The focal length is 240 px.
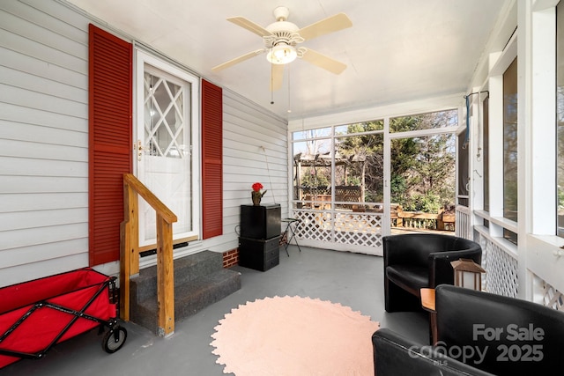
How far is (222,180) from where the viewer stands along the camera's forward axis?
12.5 feet

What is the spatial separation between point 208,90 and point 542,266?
395 cm

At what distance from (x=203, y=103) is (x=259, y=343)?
3.12 meters

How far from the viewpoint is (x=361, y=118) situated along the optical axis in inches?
191

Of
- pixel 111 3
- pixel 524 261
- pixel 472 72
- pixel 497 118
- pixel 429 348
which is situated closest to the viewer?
pixel 429 348

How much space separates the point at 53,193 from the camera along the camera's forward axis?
6.73ft

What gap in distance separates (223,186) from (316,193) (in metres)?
2.45

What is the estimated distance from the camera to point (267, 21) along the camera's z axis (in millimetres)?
2330

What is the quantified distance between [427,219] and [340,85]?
3.69 metres

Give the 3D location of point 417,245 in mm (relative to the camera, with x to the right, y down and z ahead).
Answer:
(1496, 633, 2604)

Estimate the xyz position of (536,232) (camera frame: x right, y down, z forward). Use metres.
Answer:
(1.69, 0.30, 1.56)

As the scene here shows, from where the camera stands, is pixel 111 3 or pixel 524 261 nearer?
pixel 524 261

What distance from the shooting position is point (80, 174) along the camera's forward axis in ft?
7.25

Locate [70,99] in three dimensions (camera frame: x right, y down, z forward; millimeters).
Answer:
(-1933, -807, 2156)

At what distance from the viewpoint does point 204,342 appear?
2.05 metres

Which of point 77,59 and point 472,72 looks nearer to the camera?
point 77,59

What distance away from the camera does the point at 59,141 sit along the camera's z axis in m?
2.09

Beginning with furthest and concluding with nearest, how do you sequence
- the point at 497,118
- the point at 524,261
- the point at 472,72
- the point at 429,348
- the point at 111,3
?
the point at 472,72, the point at 497,118, the point at 111,3, the point at 524,261, the point at 429,348

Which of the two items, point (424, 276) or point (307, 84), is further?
point (307, 84)

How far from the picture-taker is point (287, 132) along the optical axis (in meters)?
5.64

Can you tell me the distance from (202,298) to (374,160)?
4.02 m

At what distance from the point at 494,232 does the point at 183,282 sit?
139 inches

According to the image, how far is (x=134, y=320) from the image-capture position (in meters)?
2.34
